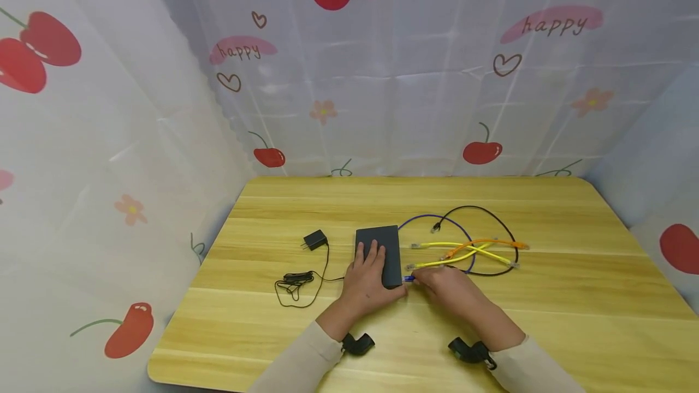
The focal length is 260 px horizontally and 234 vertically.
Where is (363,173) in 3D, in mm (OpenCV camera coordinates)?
(51, -78, 811)

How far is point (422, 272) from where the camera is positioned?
0.490 metres

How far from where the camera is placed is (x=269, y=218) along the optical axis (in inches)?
28.48

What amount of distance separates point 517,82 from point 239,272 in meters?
0.776

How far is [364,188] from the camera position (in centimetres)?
77.6

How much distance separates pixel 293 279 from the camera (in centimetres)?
58.3

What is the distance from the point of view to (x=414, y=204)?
0.709 metres

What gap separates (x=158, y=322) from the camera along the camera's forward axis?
0.524 metres

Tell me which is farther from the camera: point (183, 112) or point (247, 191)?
point (247, 191)

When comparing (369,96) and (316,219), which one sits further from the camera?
(316,219)

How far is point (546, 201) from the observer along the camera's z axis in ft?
2.184

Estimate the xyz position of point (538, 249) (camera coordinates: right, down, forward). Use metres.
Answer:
(0.424, 0.131, 0.579)

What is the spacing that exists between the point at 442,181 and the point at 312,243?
423 millimetres

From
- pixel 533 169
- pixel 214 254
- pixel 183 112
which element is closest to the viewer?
pixel 183 112

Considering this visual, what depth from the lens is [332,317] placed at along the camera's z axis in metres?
0.459

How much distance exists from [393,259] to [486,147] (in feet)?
1.373

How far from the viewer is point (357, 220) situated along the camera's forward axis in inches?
27.27

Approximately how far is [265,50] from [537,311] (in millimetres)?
777

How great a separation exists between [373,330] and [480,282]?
249 millimetres

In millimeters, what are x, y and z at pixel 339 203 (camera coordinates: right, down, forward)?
(-22, 22, 740)

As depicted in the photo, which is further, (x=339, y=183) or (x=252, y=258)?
(x=339, y=183)

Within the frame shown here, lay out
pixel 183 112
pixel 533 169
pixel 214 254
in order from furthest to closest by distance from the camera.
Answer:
pixel 533 169, pixel 214 254, pixel 183 112

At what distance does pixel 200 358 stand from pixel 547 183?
933 millimetres
